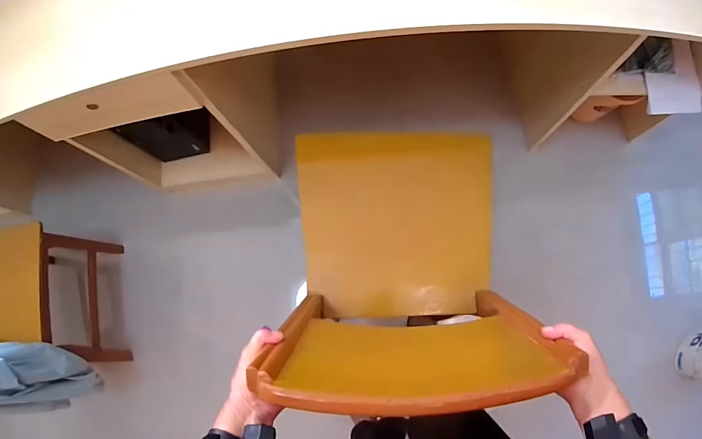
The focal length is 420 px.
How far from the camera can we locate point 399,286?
797mm

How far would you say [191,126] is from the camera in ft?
3.431

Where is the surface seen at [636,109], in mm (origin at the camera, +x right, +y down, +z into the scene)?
(904, -339, 1081)

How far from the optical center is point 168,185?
124.0cm

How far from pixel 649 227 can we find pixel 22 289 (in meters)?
4.093

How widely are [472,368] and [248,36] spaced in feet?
1.755

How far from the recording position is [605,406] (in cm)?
34.9

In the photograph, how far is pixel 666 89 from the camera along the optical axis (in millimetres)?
795

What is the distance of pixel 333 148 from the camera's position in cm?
76.6

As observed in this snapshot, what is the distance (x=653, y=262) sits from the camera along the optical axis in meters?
3.172

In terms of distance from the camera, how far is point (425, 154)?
28.93 inches

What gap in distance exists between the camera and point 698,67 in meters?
0.793

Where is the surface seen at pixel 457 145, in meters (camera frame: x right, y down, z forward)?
(0.191, -0.132, 0.733)

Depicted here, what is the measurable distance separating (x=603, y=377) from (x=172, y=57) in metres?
0.735

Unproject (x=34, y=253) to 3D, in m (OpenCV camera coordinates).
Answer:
(-0.771, 0.092, 0.813)
